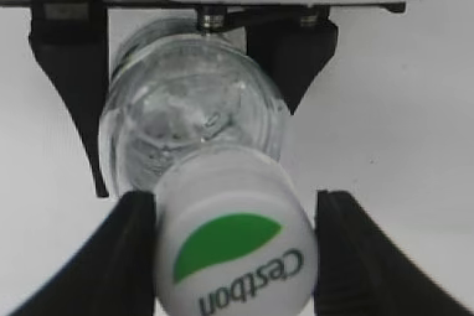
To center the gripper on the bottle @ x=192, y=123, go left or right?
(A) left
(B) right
(A) left
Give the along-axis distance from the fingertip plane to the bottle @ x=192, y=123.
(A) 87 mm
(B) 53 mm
(B) 53 mm
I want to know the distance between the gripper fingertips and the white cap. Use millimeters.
10 mm
